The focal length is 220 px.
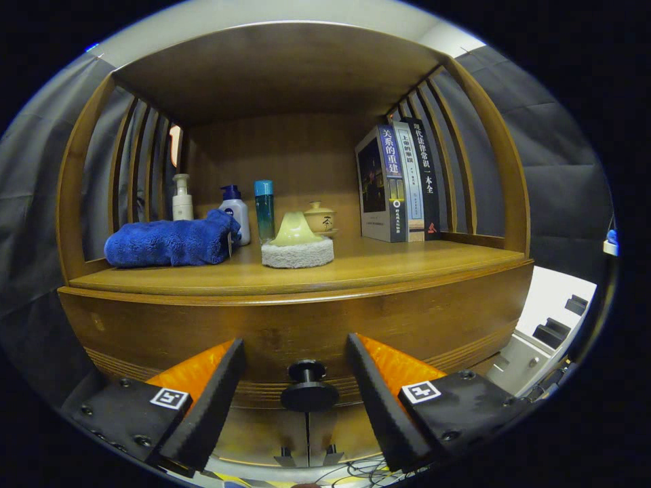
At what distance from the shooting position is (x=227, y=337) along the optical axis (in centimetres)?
13.6

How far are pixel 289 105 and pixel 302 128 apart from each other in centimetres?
8.8

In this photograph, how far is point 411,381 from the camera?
0.270 feet

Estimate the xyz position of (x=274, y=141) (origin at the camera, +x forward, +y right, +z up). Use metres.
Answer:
(0.525, -0.124, 0.315)

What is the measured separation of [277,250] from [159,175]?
0.407 meters

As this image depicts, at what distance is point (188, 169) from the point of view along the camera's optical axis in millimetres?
510

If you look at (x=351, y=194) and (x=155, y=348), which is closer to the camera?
(x=155, y=348)

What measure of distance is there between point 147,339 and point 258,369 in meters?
0.101

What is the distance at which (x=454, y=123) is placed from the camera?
28.0 centimetres

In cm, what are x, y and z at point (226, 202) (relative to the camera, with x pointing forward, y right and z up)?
(46.5, -22.2, 11.1)

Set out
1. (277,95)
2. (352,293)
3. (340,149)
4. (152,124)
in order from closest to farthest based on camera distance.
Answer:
(352,293), (152,124), (277,95), (340,149)

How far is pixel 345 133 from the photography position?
1.762ft

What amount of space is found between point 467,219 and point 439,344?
0.239 meters

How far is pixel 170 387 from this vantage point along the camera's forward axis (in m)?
0.063

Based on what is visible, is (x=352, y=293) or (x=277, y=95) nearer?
(x=352, y=293)

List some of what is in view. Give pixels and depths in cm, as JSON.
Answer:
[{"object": "countertop", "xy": [329, 274], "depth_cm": 18.1}, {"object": "white bottle", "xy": [235, 207], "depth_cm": 46.3}, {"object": "teal bottle", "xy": [264, 209], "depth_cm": 47.7}, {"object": "pale green handle", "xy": [297, 245], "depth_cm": 21.8}, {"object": "lidded cup", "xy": [319, 218], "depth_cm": 48.0}, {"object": "folded blue towel", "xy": [169, 242], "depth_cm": 21.9}]

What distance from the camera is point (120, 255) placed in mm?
195

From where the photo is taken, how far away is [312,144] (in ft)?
1.759
